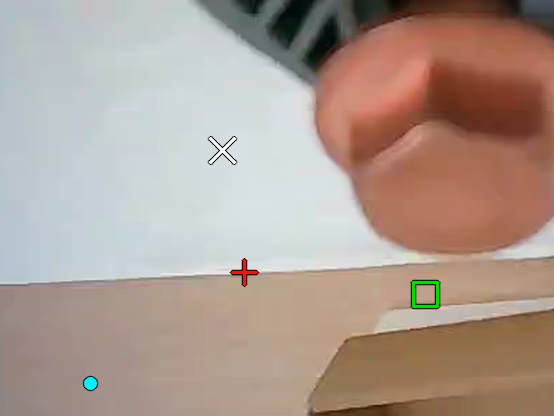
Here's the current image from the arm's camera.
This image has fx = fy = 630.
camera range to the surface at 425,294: 272mm
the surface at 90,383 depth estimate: 308mm
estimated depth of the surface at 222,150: 278mm
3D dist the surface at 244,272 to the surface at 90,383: 98mm
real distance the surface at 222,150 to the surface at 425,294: 109mm
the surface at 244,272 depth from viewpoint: 288mm
